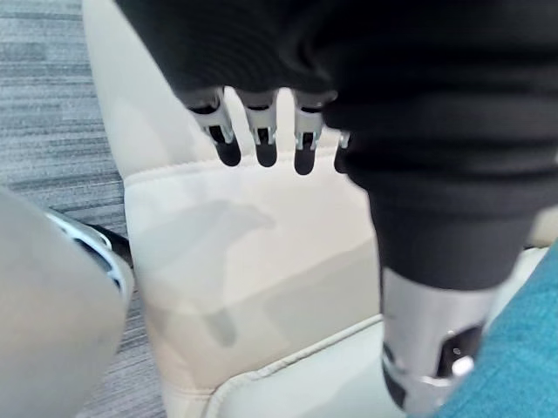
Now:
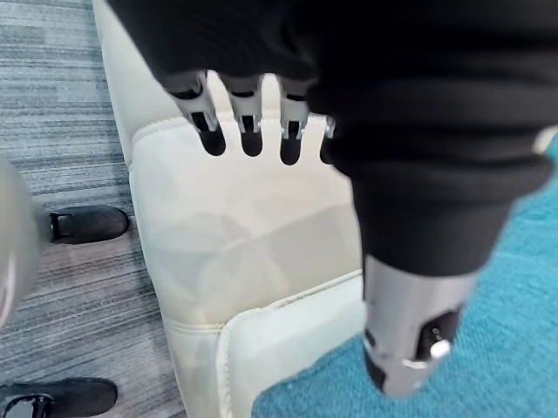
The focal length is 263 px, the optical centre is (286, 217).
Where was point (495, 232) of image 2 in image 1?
on the gripper
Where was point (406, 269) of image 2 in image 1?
on the gripper
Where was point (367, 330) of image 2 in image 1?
on the gripper
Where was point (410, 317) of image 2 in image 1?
on the gripper
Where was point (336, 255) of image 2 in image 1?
[336, 307]
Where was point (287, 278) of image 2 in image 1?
[283, 337]
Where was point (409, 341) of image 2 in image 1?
on the gripper
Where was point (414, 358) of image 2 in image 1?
on the gripper
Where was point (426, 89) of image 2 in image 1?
on the gripper
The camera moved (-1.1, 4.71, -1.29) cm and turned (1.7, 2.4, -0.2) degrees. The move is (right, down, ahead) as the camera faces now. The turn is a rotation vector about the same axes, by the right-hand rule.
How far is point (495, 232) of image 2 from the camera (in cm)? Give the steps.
In image 1: it moves with the camera, so can't triangulate
Depth ≈ 5.3 cm
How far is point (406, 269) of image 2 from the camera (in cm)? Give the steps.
In image 1: it moves with the camera, so can't triangulate
Depth ≈ 5.8 cm
